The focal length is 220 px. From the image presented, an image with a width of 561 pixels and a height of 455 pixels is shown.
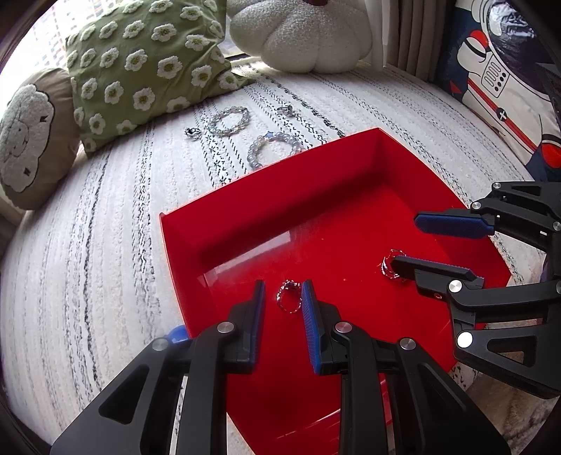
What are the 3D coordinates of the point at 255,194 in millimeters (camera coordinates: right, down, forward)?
(-19, -29, 163)

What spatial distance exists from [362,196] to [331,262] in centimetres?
7.6

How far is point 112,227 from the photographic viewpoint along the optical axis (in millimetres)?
210

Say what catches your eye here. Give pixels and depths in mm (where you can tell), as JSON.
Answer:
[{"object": "rug", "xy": [88, 245]}, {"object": "astronaut-print cushion", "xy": [501, 81]}, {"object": "green daisy pillow", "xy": [140, 67]}, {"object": "red square tray", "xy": [267, 196], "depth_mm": 171}, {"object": "sheep pillow", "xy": [28, 140]}]

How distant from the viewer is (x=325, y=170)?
181 mm

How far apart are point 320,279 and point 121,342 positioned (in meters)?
0.193

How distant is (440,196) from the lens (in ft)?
0.462

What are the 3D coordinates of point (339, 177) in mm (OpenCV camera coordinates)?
(56, -52, 195)

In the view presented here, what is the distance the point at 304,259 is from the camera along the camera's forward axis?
6.66 inches

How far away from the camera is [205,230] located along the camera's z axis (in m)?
0.164

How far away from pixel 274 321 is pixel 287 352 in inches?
0.99

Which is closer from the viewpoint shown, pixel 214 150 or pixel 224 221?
pixel 224 221

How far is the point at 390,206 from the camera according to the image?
18.7 cm

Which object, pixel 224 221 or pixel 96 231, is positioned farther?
pixel 96 231

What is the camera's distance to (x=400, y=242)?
0.169 meters

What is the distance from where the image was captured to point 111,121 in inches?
11.09

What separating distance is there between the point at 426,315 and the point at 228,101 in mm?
419

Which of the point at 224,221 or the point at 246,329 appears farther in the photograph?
the point at 224,221
